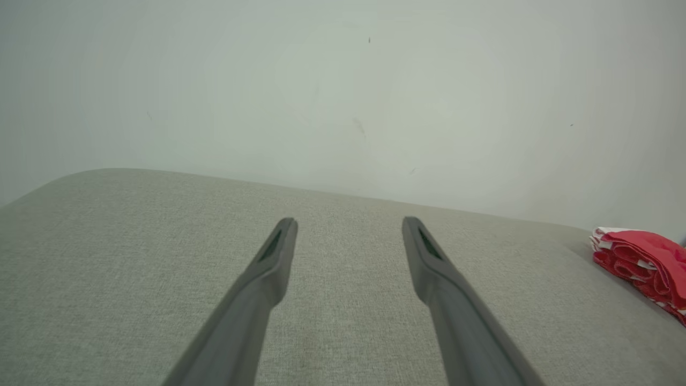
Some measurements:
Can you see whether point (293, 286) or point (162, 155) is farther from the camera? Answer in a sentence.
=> Given point (293, 286) and point (162, 155), the farther one from the lens is point (162, 155).
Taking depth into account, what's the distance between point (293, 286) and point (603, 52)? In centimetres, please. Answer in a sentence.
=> The 3D distance between point (293, 286) and point (603, 52) comes to 70.5 cm.
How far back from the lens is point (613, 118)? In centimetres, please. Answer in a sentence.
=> Seen from the camera, point (613, 118) lies at a depth of 55.2 cm.
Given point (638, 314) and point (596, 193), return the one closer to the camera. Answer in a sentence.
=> Between point (638, 314) and point (596, 193), the one closer to the camera is point (638, 314).
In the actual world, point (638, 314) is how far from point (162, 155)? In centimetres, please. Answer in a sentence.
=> The Euclidean distance from point (638, 314) to point (162, 155) measures 76.2 cm.
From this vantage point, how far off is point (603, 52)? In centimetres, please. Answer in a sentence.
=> Looking through the camera, point (603, 52) is about 49.6 cm away.
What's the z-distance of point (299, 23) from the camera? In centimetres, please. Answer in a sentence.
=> From where the picture was taken, point (299, 23) is about 44.5 cm away.
